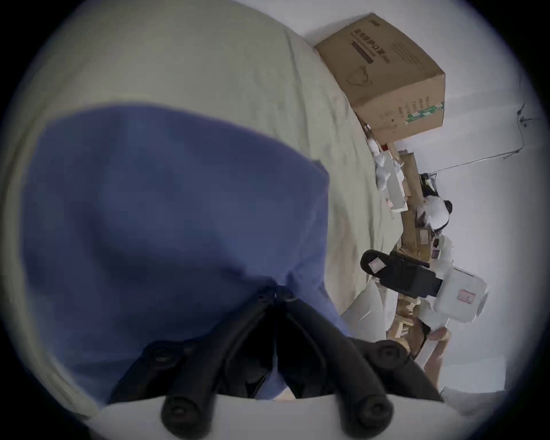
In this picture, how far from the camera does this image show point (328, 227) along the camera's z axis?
0.675 feet

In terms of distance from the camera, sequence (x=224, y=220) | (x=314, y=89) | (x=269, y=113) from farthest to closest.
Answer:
(x=314, y=89), (x=269, y=113), (x=224, y=220)

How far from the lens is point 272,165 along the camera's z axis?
149 millimetres

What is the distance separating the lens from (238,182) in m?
0.126

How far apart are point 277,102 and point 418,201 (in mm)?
1606

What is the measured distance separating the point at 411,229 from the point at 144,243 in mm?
1613

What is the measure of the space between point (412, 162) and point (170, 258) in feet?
5.843

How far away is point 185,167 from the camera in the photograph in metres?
0.100

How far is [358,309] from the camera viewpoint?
246 mm

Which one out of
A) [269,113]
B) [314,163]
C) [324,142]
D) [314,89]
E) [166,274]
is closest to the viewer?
[166,274]

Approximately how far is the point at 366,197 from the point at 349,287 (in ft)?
0.704

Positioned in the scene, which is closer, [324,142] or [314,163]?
[314,163]

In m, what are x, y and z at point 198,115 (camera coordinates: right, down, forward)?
(-0.066, -0.091, 0.111)

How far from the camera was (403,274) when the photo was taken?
0.161 meters

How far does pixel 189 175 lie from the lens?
0.101m

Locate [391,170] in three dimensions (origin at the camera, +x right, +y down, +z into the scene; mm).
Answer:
(522, -229, 591)

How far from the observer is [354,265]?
0.812ft

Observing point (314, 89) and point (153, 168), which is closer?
point (153, 168)

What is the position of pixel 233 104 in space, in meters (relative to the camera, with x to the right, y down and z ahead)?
(-0.043, -0.119, 0.137)

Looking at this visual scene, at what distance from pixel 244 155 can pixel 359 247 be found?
24.8 cm

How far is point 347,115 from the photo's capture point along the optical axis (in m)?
0.407

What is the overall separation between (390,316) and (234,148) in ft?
3.269

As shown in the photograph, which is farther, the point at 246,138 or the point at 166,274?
the point at 246,138
